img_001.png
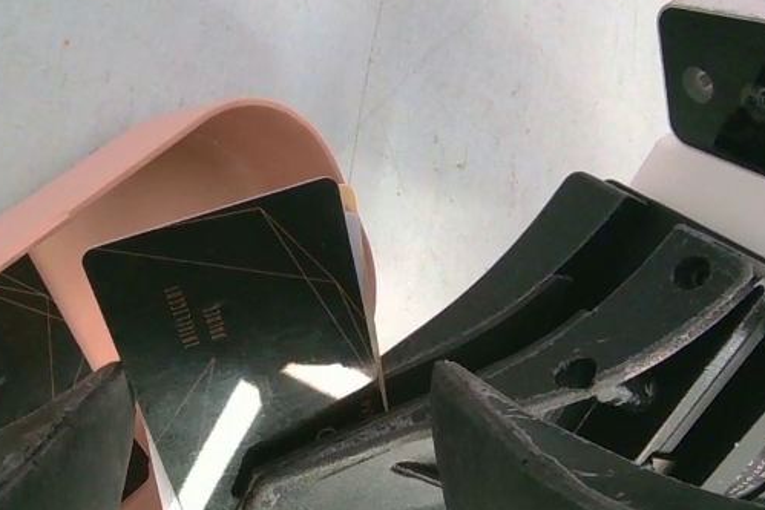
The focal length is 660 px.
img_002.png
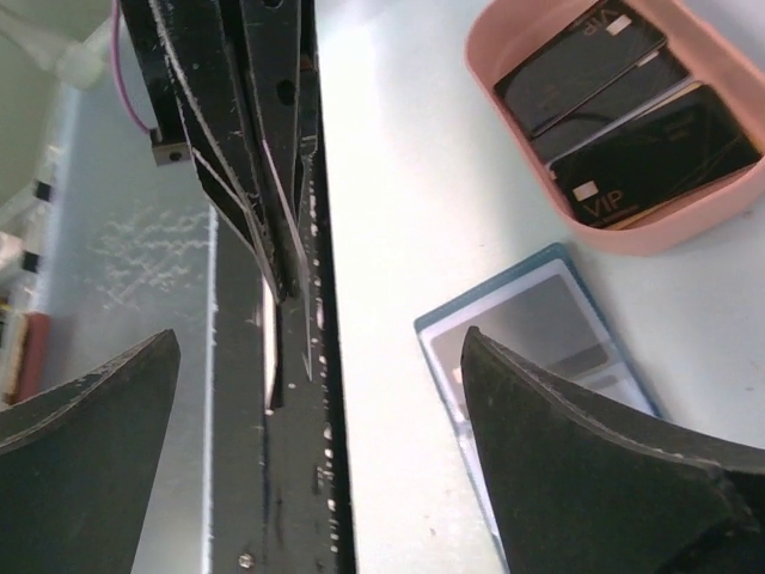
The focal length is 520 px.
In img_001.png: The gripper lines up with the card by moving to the left.
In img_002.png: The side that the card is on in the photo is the right.
